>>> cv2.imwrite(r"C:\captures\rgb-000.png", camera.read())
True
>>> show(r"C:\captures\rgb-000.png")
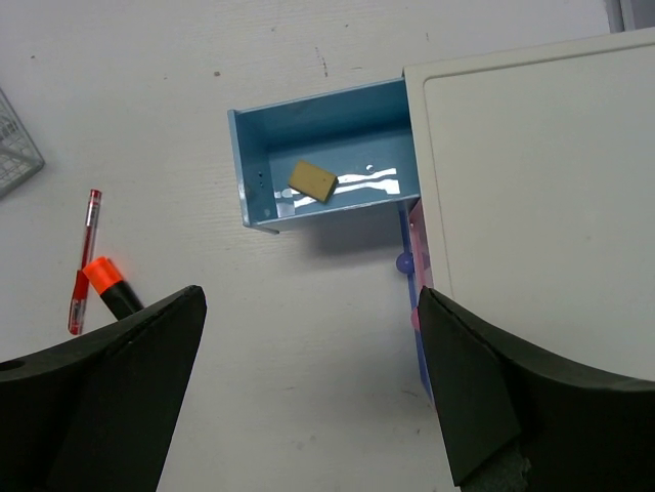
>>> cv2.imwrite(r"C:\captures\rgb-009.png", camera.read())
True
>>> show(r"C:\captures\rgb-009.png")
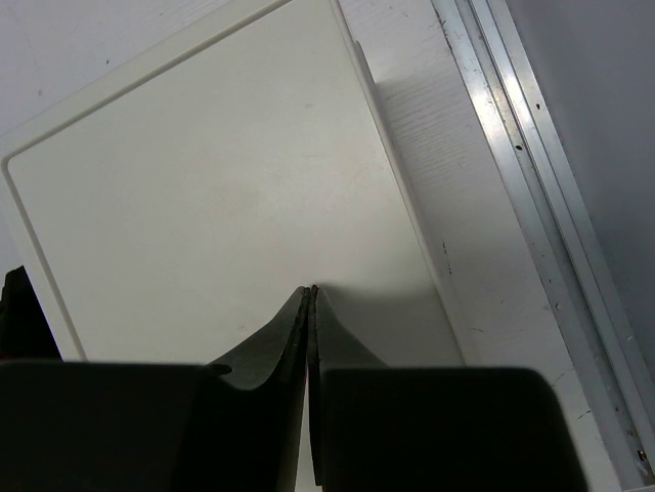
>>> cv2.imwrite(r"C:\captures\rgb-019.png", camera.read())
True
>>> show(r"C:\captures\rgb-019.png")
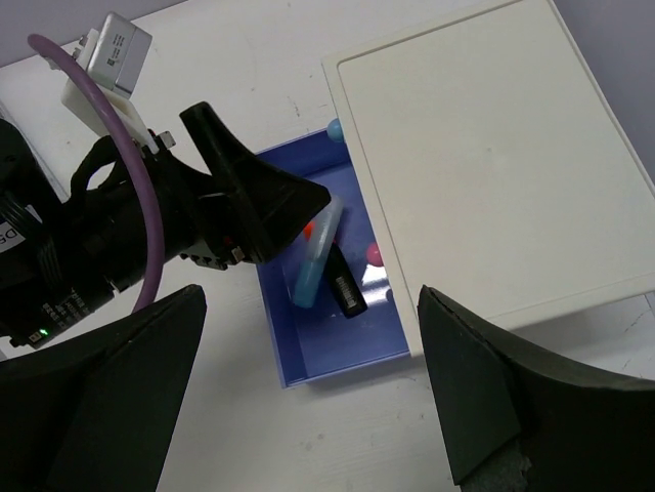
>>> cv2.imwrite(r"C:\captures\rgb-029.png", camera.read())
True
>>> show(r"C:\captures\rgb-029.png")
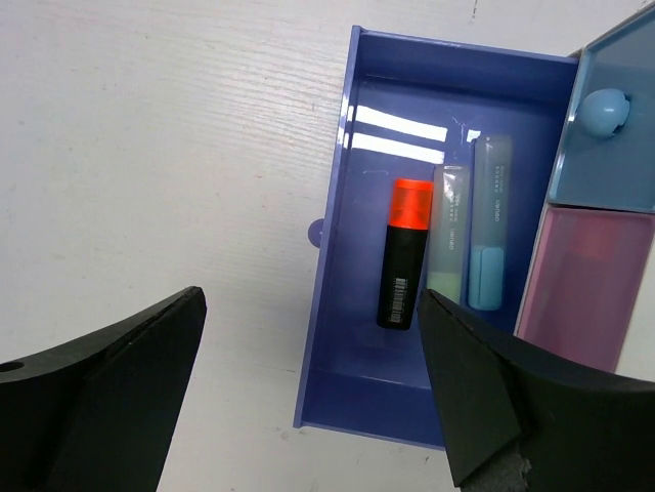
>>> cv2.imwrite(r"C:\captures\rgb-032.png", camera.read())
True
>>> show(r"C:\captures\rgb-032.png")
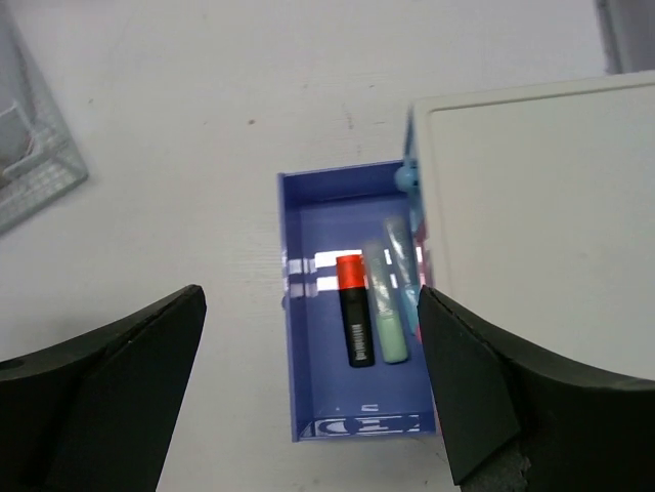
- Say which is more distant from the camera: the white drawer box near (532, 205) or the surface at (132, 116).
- The surface at (132, 116)
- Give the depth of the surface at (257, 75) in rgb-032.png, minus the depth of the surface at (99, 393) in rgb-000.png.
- 38 centimetres
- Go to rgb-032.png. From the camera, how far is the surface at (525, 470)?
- About 7 centimetres
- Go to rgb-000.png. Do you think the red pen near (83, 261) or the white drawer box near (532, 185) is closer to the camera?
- The white drawer box
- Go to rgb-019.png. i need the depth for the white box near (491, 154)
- About 26 centimetres
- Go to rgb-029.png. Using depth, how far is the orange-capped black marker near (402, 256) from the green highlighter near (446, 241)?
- About 3 centimetres
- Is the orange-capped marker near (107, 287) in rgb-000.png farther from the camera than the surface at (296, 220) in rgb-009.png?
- Yes
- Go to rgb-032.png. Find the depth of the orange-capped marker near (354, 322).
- About 38 centimetres
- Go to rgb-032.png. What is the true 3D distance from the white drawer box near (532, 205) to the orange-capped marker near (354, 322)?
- About 19 centimetres
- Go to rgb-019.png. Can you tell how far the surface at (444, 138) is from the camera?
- About 27 centimetres
